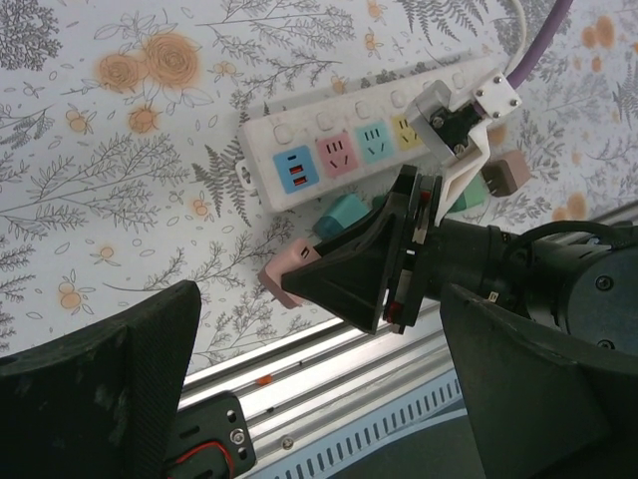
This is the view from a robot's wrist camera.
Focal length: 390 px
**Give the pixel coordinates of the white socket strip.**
(x=349, y=115)

